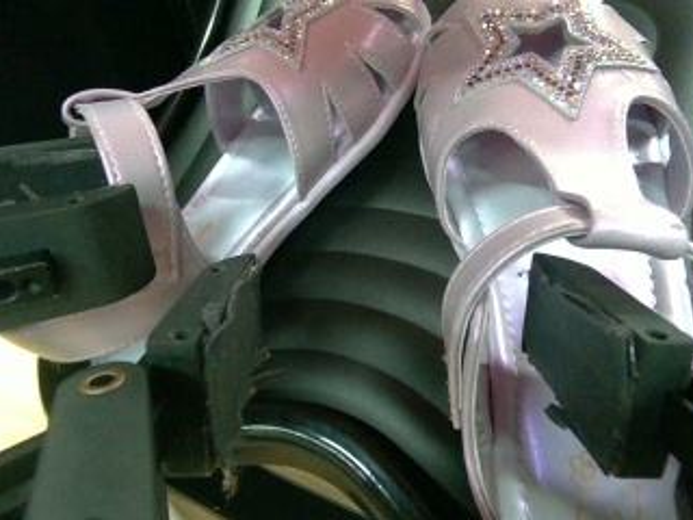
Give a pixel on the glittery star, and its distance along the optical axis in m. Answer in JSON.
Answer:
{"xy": [564, 92], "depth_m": 0.096}

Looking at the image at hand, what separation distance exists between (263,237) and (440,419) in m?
0.081

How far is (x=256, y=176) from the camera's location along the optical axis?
174 millimetres

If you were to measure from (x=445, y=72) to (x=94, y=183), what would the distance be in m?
0.097

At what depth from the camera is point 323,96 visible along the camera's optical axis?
0.471ft

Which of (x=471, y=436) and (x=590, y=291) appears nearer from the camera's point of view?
(x=590, y=291)

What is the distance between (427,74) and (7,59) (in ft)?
4.000

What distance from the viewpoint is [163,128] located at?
226 millimetres

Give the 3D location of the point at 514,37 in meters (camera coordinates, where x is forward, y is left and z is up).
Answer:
(0.122, -0.044, 0.058)

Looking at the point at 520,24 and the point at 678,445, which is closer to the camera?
the point at 678,445

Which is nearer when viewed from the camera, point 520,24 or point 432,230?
point 520,24

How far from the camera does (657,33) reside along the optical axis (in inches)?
6.33

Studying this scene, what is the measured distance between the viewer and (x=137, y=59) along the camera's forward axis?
121.2 cm

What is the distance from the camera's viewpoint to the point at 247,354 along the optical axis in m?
0.088

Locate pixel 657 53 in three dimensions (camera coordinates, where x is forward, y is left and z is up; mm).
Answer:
(159, -107, 71)

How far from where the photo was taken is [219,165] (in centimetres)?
18.7

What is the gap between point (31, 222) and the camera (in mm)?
69

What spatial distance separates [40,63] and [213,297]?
127.9cm
